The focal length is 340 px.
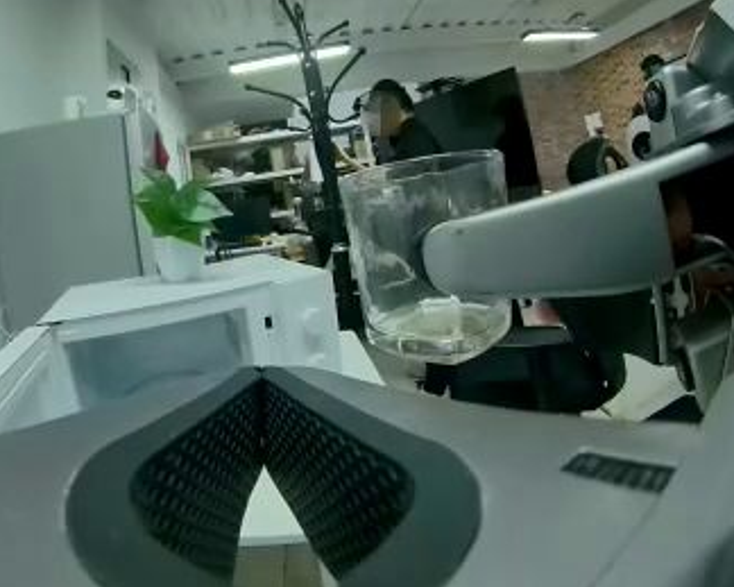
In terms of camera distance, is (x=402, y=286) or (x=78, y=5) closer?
(x=402, y=286)

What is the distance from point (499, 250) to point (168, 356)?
0.72 m

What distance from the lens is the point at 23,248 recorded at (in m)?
0.71

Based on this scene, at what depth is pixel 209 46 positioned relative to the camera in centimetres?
262.7

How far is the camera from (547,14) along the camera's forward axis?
335.4cm

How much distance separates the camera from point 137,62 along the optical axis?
143.8 centimetres

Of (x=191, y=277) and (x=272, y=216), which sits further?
(x=272, y=216)

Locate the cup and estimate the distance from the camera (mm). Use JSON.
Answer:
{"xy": [386, 236], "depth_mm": 133}

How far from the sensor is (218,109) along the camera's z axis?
10.667ft

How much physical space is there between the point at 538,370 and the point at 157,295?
37.41 inches

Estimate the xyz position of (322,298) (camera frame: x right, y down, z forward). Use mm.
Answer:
(-69, 8, 552)

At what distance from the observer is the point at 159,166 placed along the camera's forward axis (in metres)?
0.98

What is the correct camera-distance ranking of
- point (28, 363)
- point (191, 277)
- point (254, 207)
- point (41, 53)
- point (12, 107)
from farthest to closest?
point (254, 207)
point (41, 53)
point (12, 107)
point (191, 277)
point (28, 363)

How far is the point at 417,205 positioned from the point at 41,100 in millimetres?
1709

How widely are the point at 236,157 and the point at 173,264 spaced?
3.47m

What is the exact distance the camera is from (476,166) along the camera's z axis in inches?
4.99

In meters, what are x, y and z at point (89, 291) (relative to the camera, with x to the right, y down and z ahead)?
(-0.497, 0.024, 0.503)

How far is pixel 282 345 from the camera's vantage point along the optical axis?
21.59 inches
